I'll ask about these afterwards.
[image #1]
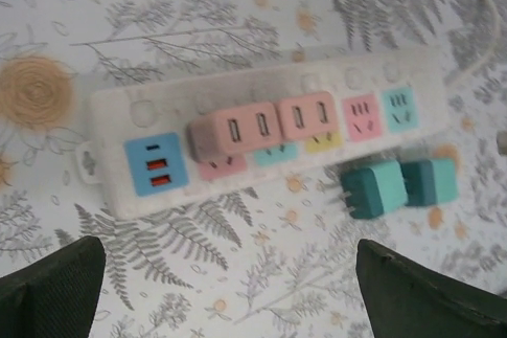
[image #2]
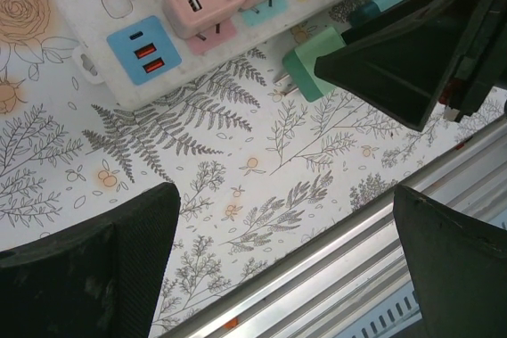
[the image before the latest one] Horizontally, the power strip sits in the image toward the right.
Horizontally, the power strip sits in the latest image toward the left.
